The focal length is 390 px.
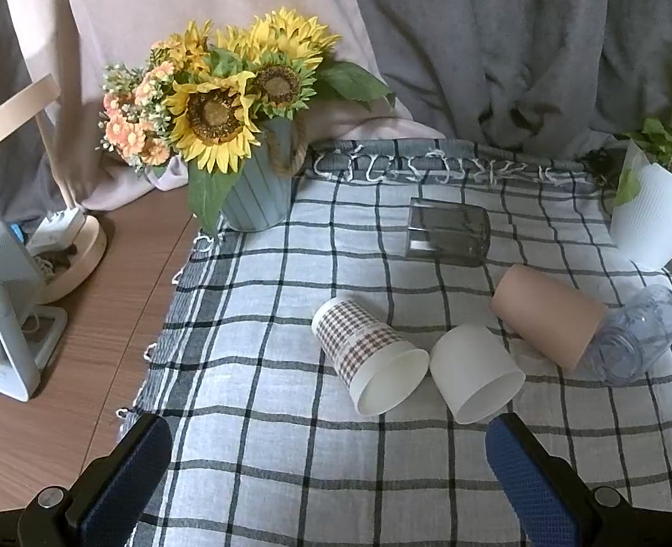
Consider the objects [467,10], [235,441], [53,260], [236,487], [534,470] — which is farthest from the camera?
[53,260]

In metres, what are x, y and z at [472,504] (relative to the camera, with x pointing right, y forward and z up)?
(0.111, 0.253, -0.181)

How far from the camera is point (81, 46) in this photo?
45.8 cm

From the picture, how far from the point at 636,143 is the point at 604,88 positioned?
0.174 m

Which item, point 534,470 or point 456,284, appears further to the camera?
point 456,284

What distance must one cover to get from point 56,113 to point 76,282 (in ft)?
1.025

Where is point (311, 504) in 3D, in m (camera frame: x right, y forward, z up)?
(-0.019, 0.267, -0.182)

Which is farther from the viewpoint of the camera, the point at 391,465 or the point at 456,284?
the point at 456,284

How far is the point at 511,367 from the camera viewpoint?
0.893 feet

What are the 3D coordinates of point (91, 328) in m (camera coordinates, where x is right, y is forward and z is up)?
(-0.316, 0.421, -0.065)

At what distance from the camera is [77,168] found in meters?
0.579

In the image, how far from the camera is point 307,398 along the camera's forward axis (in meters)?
0.335

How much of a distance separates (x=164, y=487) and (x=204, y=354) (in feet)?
0.470

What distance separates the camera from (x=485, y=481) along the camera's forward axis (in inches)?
10.44

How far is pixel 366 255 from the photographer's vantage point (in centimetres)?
46.0

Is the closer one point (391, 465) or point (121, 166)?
point (391, 465)

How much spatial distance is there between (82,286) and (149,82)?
13.12 inches

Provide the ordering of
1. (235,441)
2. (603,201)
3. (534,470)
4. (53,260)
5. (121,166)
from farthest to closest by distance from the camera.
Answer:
(121,166) > (603,201) > (53,260) > (235,441) > (534,470)

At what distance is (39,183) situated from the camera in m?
0.612

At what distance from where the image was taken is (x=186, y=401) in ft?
1.108

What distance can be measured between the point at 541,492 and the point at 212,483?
29.2 cm

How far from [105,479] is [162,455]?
26 mm

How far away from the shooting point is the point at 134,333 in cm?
40.9
